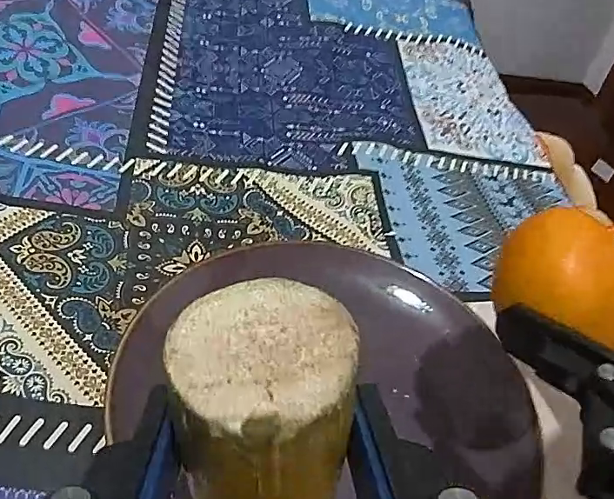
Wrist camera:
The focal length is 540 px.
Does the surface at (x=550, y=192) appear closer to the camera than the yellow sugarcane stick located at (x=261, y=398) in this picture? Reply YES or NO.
NO
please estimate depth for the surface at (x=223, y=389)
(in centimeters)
9.4 cm or so.
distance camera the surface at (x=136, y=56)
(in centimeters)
I'd say 37.6 cm.
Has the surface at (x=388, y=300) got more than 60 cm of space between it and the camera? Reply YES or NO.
NO
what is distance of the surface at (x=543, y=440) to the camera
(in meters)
It's 0.245 m away.
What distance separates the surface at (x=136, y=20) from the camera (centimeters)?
Somewhere near 39.6 cm.
